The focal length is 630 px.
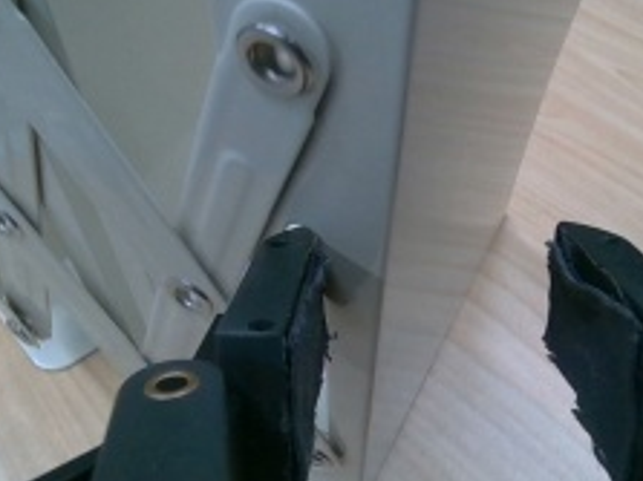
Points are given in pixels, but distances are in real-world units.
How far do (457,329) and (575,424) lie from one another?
0.050 m

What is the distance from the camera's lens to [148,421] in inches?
2.49

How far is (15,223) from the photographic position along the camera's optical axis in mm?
170

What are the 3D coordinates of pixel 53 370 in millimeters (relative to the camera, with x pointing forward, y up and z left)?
(215, -42, 87)

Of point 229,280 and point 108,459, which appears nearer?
point 108,459

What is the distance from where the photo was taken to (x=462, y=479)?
18.6cm

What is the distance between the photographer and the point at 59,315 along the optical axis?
20.0cm

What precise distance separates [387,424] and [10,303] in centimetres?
12.3

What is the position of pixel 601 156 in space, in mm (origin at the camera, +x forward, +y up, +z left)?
(281, 39, -131)

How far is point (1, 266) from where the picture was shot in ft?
0.634

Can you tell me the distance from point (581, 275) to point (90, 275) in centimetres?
12.6

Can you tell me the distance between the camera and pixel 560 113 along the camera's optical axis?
30.2cm

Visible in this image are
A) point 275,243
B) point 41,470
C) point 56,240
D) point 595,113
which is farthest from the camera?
point 595,113

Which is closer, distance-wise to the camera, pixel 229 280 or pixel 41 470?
pixel 229 280

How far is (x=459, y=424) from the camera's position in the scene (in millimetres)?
198

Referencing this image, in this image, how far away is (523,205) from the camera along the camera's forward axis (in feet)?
0.856

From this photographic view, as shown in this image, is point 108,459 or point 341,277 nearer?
point 108,459

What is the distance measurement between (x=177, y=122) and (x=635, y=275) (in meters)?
0.070

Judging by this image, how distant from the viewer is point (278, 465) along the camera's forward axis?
0.075 m

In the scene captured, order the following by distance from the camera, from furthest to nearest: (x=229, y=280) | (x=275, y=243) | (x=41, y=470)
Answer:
(x=41, y=470) → (x=229, y=280) → (x=275, y=243)

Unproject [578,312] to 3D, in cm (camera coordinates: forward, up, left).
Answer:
(8.6, -1.0, -3.6)

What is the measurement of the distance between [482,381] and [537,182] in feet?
0.345

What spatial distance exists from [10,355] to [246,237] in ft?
0.501
